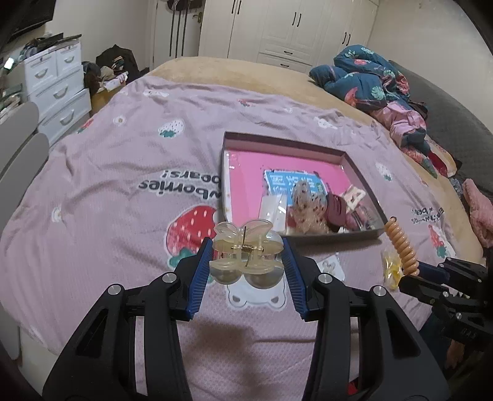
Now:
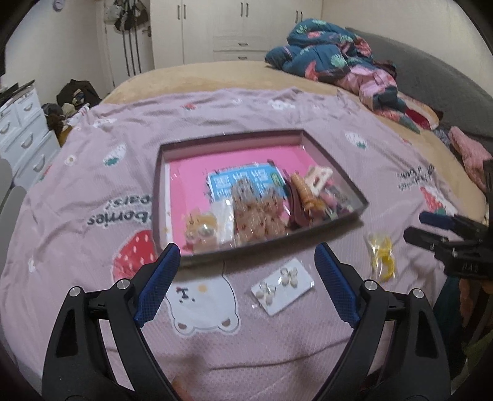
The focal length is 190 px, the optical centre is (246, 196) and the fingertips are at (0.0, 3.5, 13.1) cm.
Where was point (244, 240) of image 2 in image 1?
[302, 232]
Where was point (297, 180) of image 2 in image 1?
[337, 194]
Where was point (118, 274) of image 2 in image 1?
[172, 242]
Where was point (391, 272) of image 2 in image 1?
[396, 285]
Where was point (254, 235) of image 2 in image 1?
[309, 229]
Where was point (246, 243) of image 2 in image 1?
[303, 234]
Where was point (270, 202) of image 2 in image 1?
[318, 207]
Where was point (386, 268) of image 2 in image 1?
[393, 281]
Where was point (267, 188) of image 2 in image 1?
[315, 195]
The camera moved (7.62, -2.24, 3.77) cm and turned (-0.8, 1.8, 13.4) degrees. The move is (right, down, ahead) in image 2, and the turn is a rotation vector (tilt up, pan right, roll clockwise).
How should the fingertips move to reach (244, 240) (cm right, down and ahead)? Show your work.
In image 1: (302, 232)
Lens distortion: small
Corrected for the turn = (302, 232) rotated by (0.8, -1.8, -13.4) degrees = (302, 216)
Disparity in x = 302 - 244 = 58 px
Pixels from centre = 302 - 246 = 56 px
Depth = (focal length * move right - pixels from centre * move ahead) / disparity = (190 * 7.62 - 56 * 3.77) / 58 = (1447.8 - 211.12) / 58 = 1236.68 / 58 = 21.3 cm
Right of the camera = (x - centre x) * depth / focal length = (244 - 246) * 21.3 / 190 = -0.2 cm
Down from the camera = (y - centre y) * depth / focal length = (240 - 196) * 21.3 / 190 = 4.9 cm
From the fingertips = (right, down, depth) - fingertips = (-0.2, 4.9, 21.3) - (0.0, 3.5, 13.1) = (-0.2, 1.4, 8.2) cm
Between the fingers? no
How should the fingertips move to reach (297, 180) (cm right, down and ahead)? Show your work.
In image 1: (337, 194)
Lens distortion: too large to triangulate
Depth ~ 28.1 cm
Right of the camera ~ 7.8 cm
Down from the camera ~ -2.5 cm
From the fingertips = (right, down, depth) - fingertips = (7.8, -2.5, 28.1) - (0.0, 3.5, 13.1) = (7.8, -6.0, 15.0) cm
Between the fingers? no
